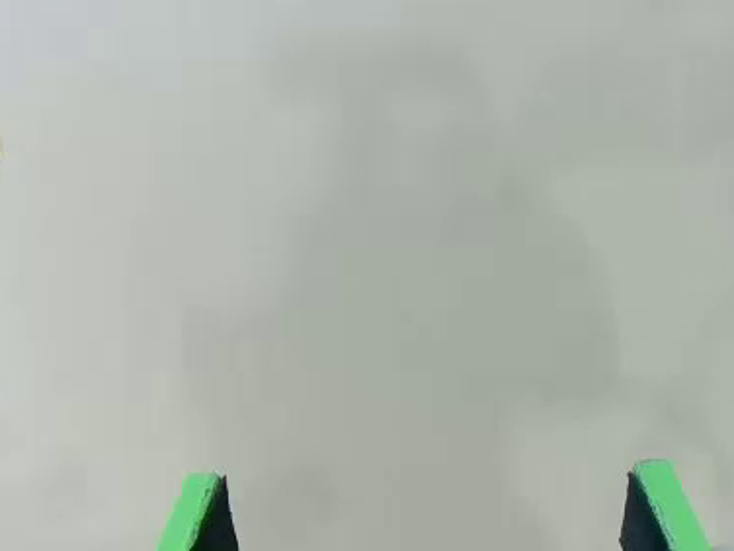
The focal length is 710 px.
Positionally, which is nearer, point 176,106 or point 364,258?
point 364,258

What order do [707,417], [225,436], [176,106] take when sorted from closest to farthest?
[707,417]
[225,436]
[176,106]

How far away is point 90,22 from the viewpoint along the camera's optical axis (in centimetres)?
30.5

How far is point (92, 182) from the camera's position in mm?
291

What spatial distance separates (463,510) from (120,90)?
0.739 ft

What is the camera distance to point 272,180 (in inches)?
10.79

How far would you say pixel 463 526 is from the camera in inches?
9.52

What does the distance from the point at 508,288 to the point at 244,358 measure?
0.102 meters

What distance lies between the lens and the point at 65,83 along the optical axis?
0.302m

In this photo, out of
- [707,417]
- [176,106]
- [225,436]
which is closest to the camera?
[707,417]

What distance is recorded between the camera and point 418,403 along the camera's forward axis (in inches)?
9.89

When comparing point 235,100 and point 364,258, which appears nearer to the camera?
point 364,258

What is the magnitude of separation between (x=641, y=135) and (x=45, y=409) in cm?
26.6

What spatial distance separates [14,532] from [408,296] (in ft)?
0.673

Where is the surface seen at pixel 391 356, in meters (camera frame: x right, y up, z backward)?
(0.009, -0.029, -0.256)

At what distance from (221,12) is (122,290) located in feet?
0.411

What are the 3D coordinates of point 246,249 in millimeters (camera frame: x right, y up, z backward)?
(-47, 10, -272)

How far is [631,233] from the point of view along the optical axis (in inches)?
9.64

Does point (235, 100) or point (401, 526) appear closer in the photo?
point (401, 526)

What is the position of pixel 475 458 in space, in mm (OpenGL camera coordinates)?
(38, -65, -245)

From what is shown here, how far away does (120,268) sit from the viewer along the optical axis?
28.2cm

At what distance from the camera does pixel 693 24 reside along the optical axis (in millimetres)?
250

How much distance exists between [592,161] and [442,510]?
0.458 ft
